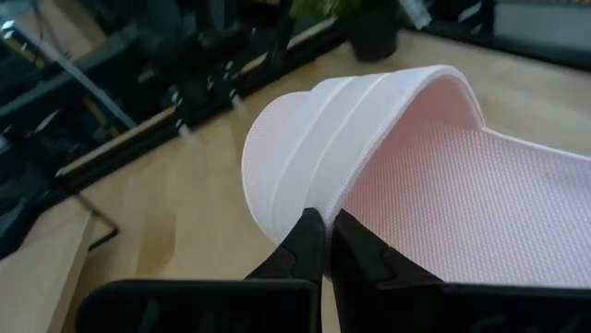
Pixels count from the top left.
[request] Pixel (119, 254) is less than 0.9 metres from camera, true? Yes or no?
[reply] yes
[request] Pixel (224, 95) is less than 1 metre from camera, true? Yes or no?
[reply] yes
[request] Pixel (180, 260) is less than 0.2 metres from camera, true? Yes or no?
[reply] no
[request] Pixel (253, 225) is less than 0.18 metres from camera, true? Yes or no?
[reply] no
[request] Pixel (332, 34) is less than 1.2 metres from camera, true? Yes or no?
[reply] yes
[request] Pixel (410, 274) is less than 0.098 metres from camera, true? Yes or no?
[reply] yes
